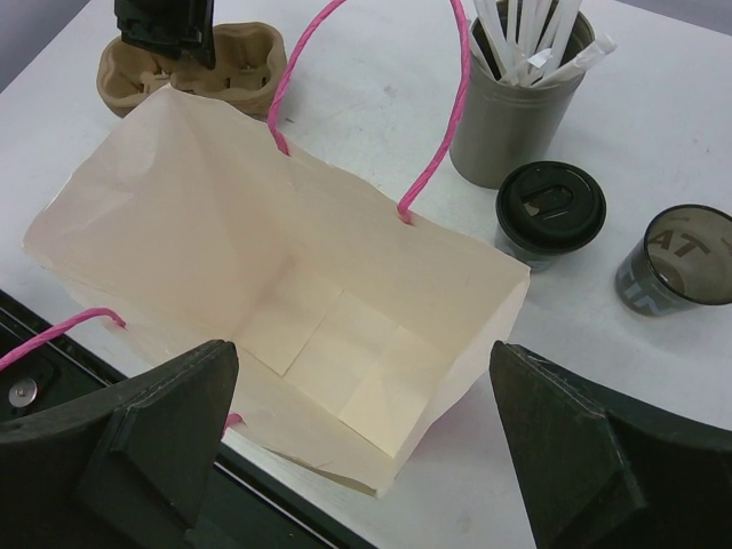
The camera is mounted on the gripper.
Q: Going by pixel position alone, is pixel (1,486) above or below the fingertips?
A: below
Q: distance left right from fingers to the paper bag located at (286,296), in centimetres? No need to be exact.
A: left by 8 centimetres
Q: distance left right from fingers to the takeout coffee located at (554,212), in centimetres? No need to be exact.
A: right by 16 centimetres
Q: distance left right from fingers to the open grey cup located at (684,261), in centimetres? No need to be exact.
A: right by 31 centimetres
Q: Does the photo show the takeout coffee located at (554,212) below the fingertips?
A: no
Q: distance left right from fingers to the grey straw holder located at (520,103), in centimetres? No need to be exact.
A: right by 13 centimetres
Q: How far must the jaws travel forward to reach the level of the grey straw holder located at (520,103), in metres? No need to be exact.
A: around 0.27 metres
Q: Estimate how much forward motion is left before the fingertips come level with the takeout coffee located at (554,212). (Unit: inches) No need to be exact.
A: around 8 inches
